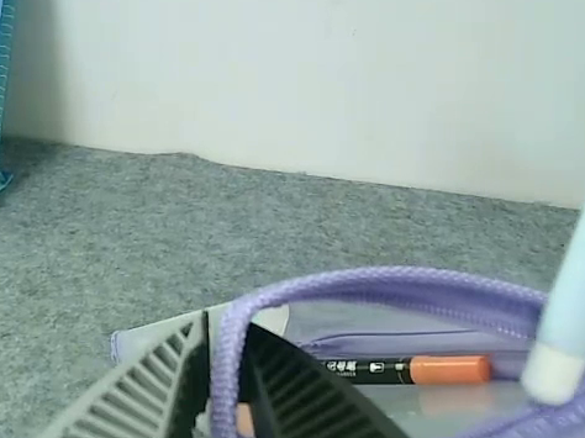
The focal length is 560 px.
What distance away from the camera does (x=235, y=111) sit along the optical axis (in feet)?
1.599

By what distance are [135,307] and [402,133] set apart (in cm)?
27.6

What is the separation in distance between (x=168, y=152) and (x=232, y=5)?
0.144 metres

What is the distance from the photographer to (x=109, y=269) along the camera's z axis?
0.374m

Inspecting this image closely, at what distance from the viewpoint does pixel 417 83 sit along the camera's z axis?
468 millimetres

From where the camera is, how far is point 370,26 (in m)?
0.445

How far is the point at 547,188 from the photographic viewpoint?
1.690 feet

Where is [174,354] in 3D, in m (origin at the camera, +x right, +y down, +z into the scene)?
(-0.025, 0.029, 0.116)

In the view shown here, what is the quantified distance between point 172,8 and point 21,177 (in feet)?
0.609

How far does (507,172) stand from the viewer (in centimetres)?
50.8

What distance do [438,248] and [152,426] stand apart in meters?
0.378

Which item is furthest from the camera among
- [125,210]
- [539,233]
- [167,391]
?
[539,233]

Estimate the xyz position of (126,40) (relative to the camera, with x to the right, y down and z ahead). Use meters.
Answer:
(-0.136, -0.147, 0.457)

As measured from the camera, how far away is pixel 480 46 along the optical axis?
450 millimetres

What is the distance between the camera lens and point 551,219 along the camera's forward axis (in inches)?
19.79

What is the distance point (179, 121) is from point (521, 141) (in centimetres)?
29.5

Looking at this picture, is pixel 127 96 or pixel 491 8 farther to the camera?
pixel 127 96

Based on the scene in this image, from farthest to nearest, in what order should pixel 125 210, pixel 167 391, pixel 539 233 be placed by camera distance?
pixel 539 233, pixel 125 210, pixel 167 391

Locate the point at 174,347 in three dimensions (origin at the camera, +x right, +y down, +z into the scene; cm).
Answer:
(-2.6, 2.8, 11.9)

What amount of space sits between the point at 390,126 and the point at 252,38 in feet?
0.453

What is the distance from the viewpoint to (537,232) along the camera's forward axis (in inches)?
18.94

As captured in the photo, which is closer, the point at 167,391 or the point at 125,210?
the point at 167,391

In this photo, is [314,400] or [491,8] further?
[491,8]
